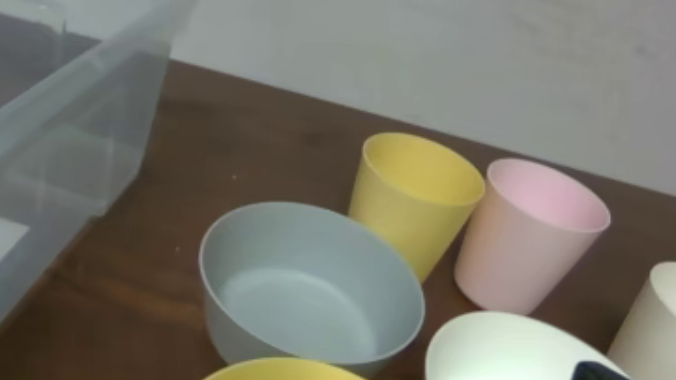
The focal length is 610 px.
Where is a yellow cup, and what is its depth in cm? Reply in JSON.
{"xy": [396, 197], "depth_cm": 33.9}
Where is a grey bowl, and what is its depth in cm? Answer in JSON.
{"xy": [313, 298], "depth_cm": 36.2}
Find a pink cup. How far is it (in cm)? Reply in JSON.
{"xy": [538, 221], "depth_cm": 34.1}
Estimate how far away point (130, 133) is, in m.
0.374
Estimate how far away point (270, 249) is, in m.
0.364
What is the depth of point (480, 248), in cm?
38.1
